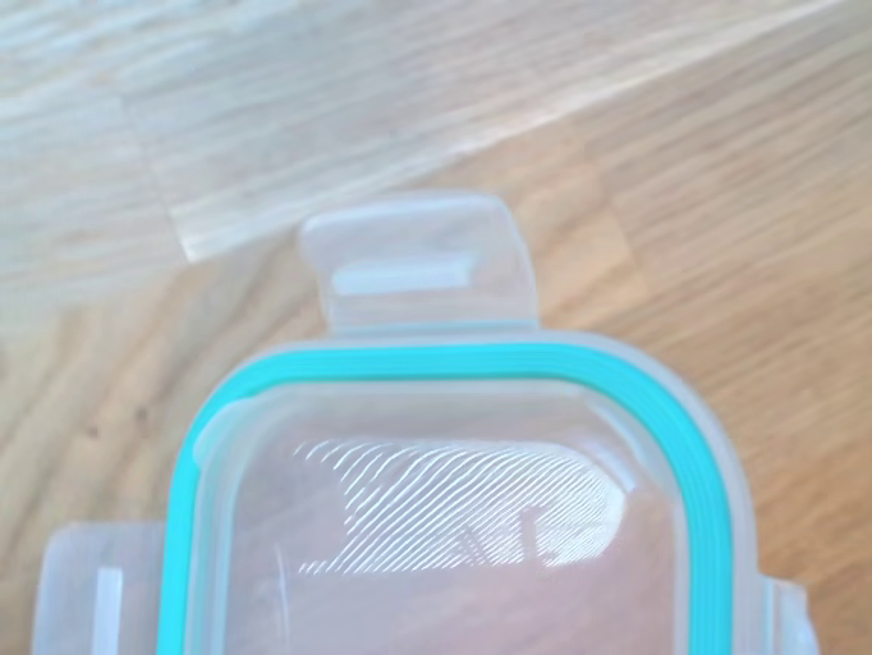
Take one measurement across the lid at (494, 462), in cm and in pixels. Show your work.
True size ≈ 13.4 cm
Edges: (178, 462), (735, 462)
Size in the image = 735 - 178 = 557 px
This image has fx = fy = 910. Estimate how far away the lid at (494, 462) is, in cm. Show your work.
Depth = focal length × true size / size in the image = 910 × 13.4 / 557 = 21.9 cm
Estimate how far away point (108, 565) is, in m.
0.212
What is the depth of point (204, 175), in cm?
22.7
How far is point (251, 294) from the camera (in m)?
0.223
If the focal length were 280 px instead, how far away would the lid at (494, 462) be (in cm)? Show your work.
Depth = focal length × true size / size in the image = 280 × 13.4 / 557 = 6.7 cm
